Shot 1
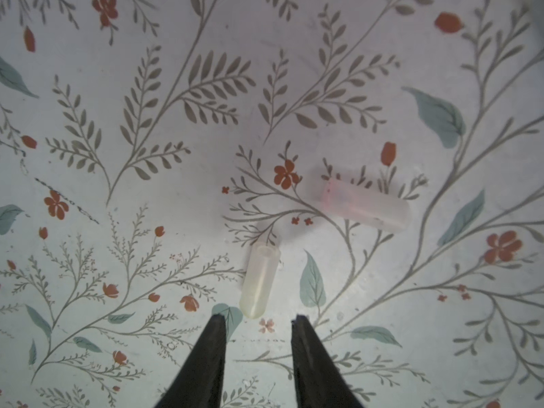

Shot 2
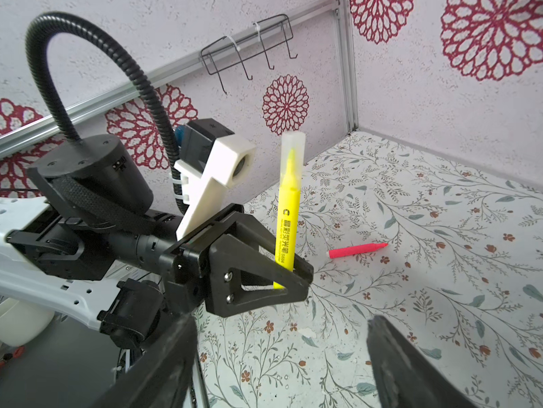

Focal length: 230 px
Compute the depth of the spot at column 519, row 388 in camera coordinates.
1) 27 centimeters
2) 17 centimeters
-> 1)
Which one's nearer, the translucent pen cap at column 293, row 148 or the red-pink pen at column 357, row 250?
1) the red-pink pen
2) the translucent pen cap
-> 2)
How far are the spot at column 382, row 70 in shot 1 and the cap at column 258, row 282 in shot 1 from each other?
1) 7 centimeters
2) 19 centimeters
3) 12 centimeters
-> 3)
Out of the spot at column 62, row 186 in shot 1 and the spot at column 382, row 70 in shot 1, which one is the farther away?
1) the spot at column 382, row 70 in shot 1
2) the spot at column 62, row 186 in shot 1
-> 2)
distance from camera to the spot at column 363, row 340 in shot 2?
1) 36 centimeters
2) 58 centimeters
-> 1)
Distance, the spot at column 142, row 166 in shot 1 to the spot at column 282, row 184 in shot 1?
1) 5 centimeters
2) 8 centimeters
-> 2)
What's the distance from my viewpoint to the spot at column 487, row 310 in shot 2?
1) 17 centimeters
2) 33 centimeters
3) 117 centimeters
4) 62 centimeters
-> 2)
